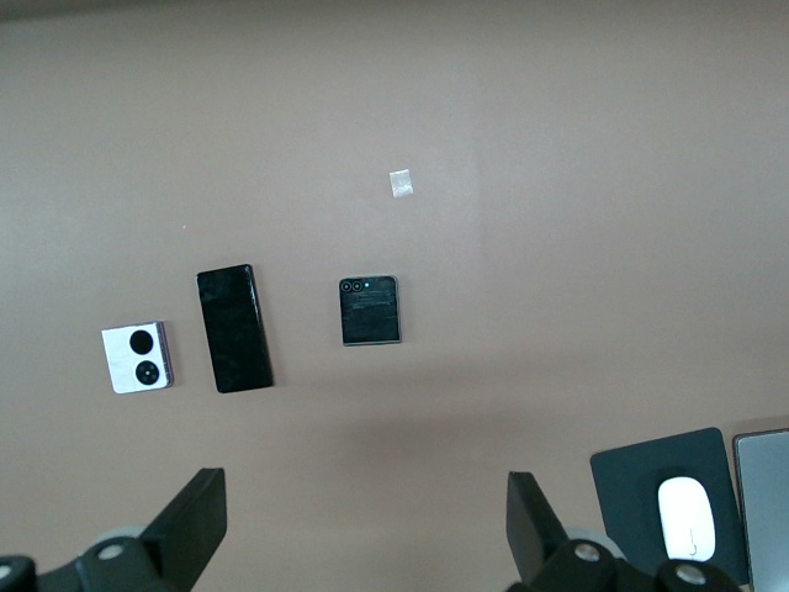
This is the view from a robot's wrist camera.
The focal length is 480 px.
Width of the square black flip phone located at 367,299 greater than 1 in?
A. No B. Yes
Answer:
B
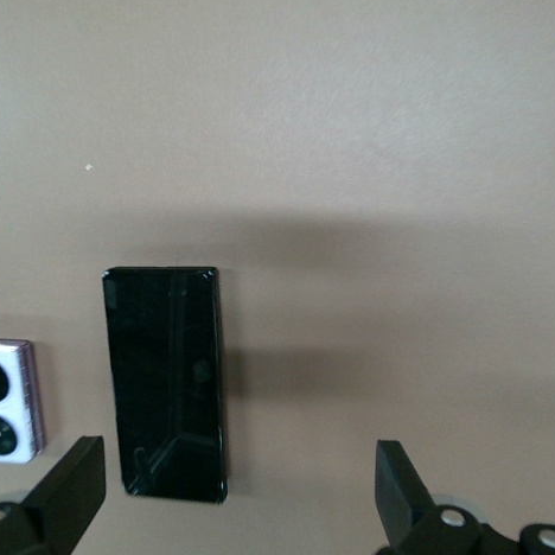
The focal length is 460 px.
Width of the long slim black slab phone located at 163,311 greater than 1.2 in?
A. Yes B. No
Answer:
A
